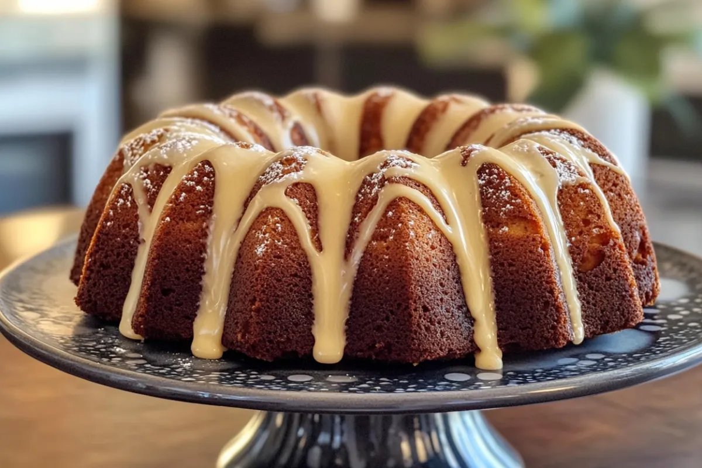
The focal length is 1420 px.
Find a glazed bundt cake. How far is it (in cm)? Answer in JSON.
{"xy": [365, 231], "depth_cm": 65.5}
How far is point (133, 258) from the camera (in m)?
0.700
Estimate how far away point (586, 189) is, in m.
0.692
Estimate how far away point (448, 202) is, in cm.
66.6
